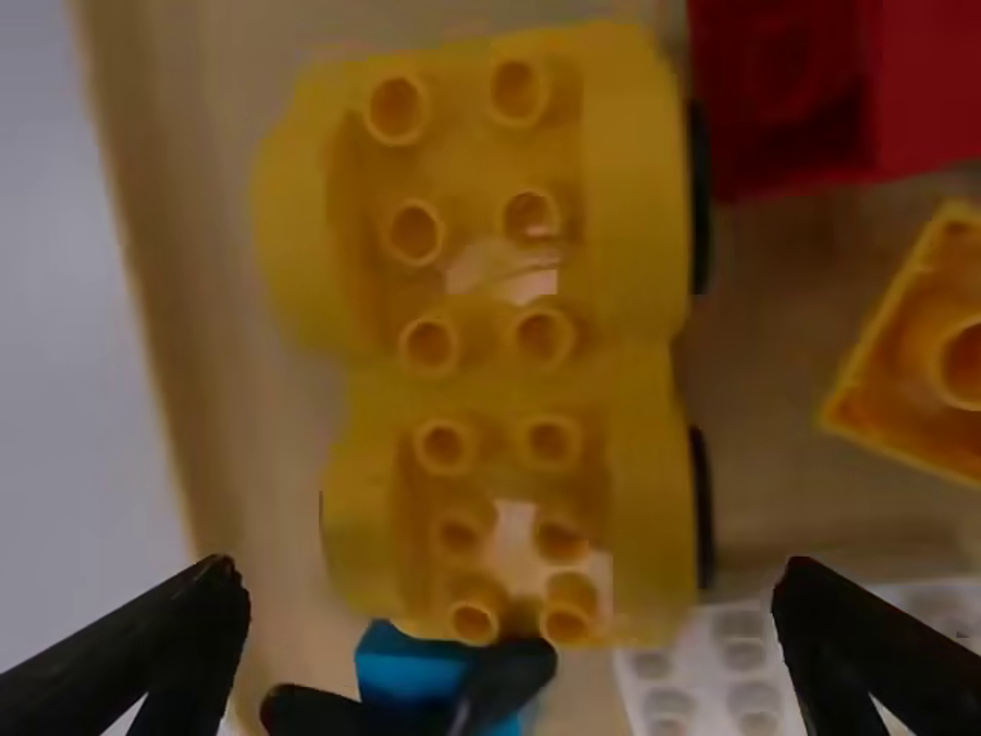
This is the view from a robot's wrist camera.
Question: Compared with the white studded plate @ (688, 660), is the gripper farther left?
A. Yes
B. No
Answer: A

Question: From the tilted yellow block @ (920, 353), is the gripper toward the left or right edge of the image?
A. left
B. right
Answer: A

Question: Down or up in the picture: which way must the white studded plate @ (688, 660) go to end up at the tilted yellow block @ (920, 353)?
A. down
B. up
Answer: B

